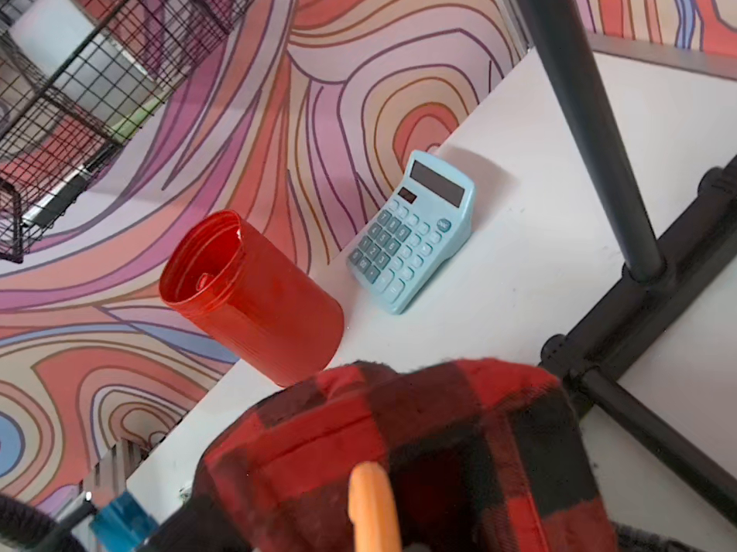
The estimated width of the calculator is 14cm.
